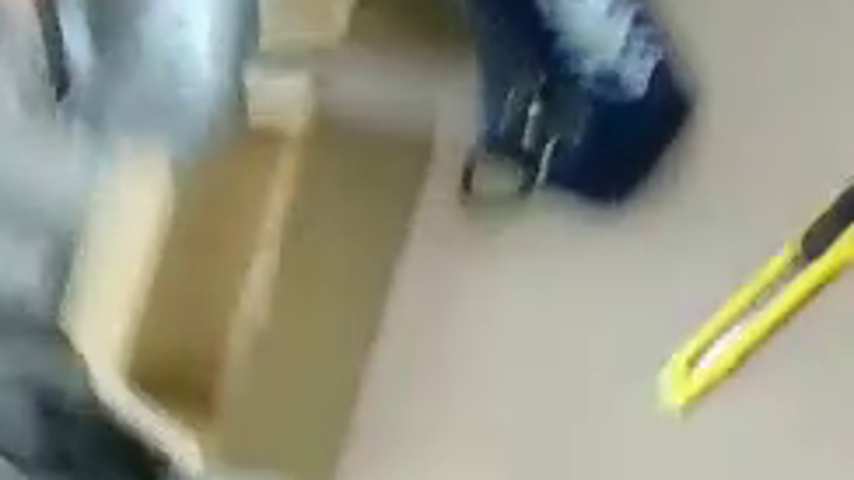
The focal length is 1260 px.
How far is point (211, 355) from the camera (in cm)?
90.4
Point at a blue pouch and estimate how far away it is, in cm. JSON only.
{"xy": [582, 96], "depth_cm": 57.3}
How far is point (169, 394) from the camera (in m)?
0.887
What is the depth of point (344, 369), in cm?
76.0
